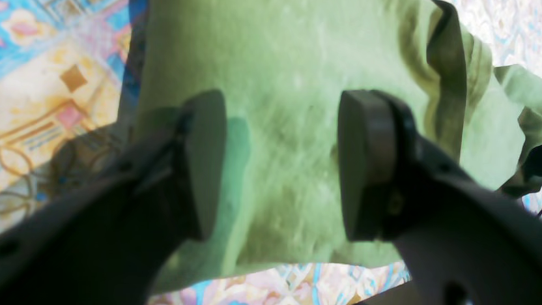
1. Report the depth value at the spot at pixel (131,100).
15.5 centimetres
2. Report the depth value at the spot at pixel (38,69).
13.6 centimetres
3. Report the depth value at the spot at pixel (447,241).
7.4 centimetres
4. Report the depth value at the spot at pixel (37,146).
13.8 centimetres
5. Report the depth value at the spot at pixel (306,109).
16.5 centimetres
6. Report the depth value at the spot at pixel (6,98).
13.2 centimetres
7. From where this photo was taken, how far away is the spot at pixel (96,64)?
14.7 centimetres
